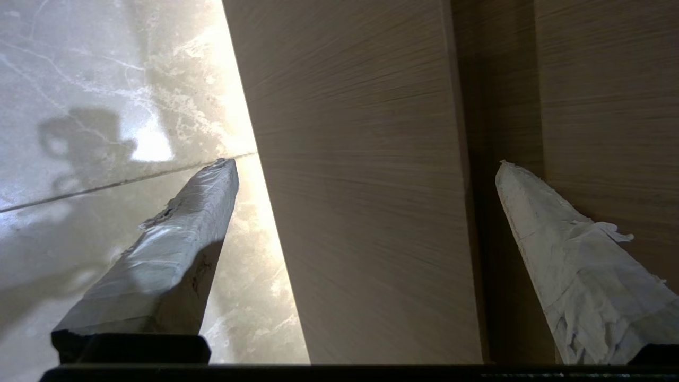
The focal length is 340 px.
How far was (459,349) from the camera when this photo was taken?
6.26 inches

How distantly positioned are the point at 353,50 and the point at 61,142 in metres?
0.440

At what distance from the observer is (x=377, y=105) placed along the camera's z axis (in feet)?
0.535

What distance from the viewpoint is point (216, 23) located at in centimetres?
50.3

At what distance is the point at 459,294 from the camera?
150 millimetres

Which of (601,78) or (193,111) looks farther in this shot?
(193,111)

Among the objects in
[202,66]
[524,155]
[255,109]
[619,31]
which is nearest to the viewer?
[619,31]

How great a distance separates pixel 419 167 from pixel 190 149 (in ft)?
1.435

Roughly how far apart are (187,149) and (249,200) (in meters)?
0.119

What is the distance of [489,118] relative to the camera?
4.93 inches

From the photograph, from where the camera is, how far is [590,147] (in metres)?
0.098

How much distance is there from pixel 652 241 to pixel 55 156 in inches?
21.86

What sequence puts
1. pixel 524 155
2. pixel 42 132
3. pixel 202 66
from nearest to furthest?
pixel 524 155 → pixel 42 132 → pixel 202 66

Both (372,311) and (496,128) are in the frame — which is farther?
(372,311)

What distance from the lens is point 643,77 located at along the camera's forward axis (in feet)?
0.274

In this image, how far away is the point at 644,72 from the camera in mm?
83

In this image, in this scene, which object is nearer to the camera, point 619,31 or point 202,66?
point 619,31

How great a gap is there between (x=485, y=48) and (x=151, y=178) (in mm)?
481

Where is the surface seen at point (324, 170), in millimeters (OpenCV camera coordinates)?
(-11, -15, 226)

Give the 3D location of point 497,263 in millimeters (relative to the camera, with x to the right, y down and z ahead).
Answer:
(64, 29, 139)

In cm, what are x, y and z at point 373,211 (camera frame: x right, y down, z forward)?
(1.8, 1.1, 19.0)

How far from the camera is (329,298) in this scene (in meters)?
0.282

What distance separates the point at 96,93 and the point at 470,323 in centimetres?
50.7
